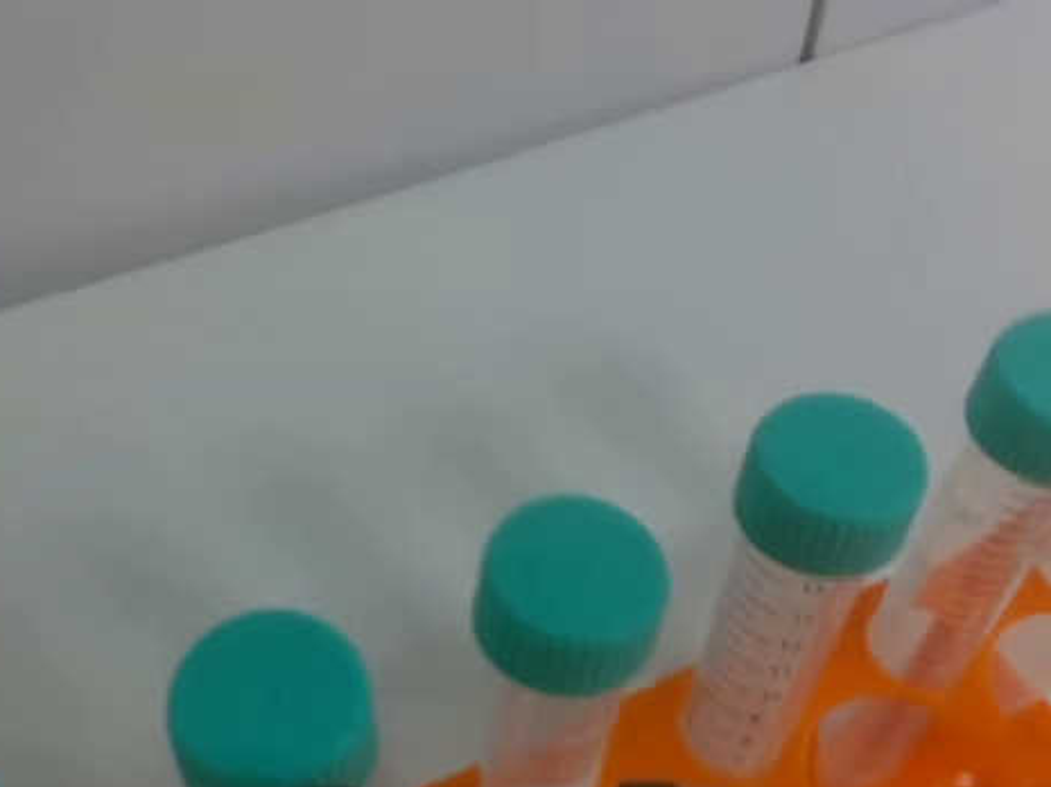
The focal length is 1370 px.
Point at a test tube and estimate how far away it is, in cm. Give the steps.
Pixel: (570, 598)
Endpoints: (475, 633), (622, 684)
Size in the image = √((622 − 475)² + (684 − 633)²) = 156 px
Real size ≈ 1.6 cm
Depth = focal length × real size ÷ size in the image = 1370 × 1.6 ÷ 156 = 14.1 cm
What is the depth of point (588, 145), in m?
0.37
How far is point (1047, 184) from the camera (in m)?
0.37
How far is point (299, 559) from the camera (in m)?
0.28
